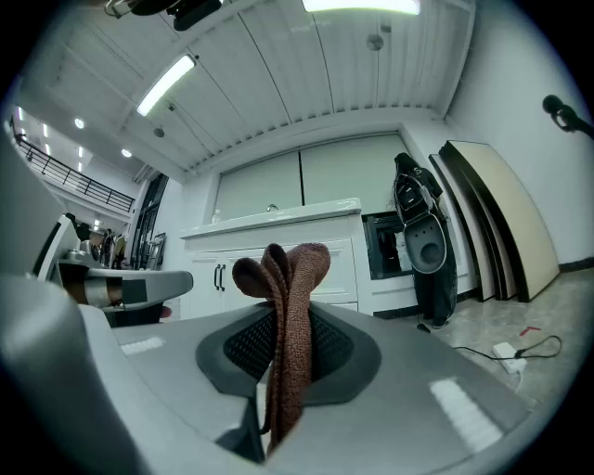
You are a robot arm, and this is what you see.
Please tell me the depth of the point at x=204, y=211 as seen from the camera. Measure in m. I'd say 2.229 m.
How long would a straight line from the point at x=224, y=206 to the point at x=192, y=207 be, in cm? Roughly 75.6 cm in a straight line.
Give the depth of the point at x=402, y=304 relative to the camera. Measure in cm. It's about 107.3 cm away.
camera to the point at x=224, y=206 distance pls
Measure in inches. It's 94.2 in away.
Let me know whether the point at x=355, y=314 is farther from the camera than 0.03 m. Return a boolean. True
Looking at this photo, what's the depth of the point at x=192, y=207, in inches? Looks like 95.3 in.
